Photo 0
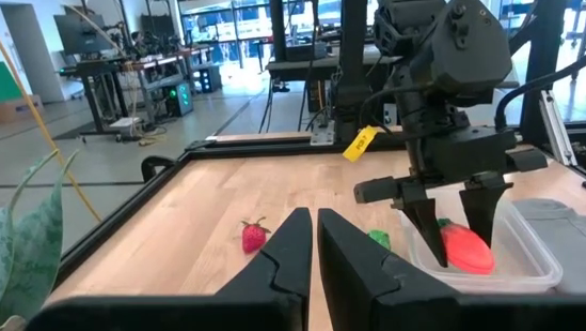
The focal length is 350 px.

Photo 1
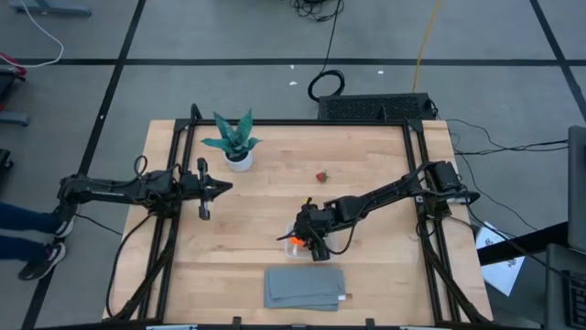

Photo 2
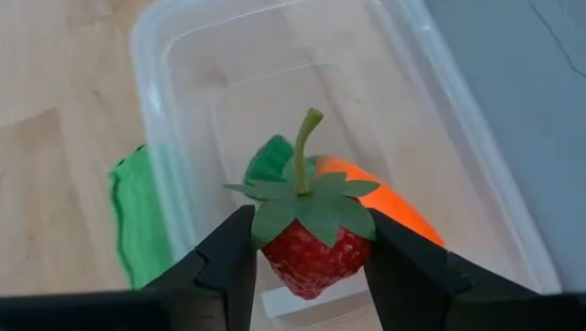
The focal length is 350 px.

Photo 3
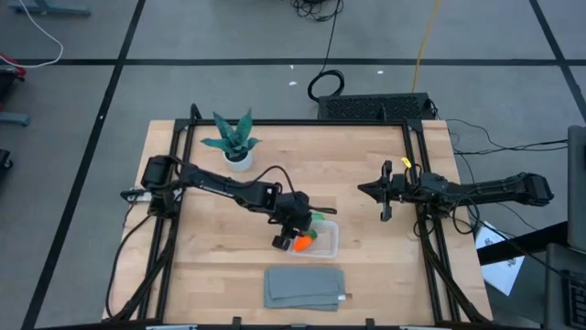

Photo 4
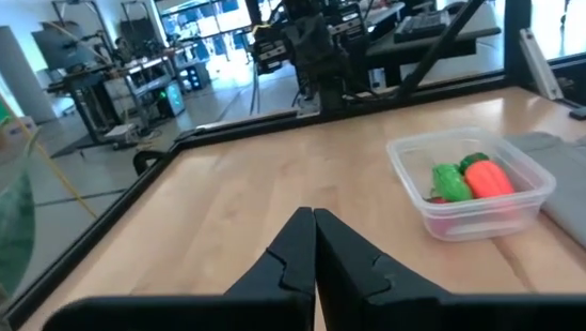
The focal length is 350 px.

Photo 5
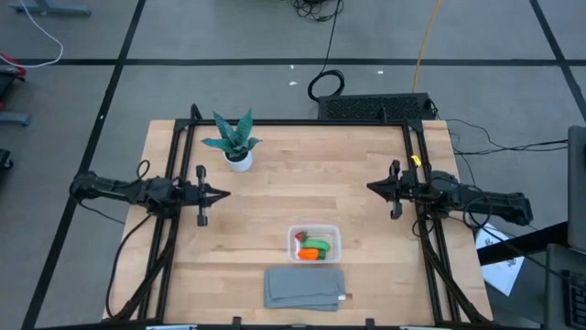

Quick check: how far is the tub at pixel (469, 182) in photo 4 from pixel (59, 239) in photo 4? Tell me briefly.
2.762 m
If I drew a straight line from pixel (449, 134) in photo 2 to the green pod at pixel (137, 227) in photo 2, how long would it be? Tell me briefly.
They're about 0.164 m apart.
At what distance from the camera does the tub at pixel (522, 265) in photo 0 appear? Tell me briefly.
Roughly 0.368 m from the viewpoint.
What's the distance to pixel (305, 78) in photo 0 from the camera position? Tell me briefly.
Somewhere near 1.182 m.
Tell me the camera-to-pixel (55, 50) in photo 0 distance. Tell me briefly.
4.940 m from the camera.
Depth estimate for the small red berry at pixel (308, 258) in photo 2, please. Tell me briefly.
The small red berry at pixel (308, 258) in photo 2 sits about 0.093 m away.
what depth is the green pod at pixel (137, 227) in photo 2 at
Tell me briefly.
About 0.149 m from the camera.
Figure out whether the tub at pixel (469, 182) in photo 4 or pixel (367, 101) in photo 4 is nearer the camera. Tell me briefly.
The tub at pixel (469, 182) in photo 4 is closest.
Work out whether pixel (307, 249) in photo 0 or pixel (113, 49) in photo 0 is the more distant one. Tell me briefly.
My answer is pixel (113, 49) in photo 0.
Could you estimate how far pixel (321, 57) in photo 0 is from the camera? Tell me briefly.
About 1.184 m.
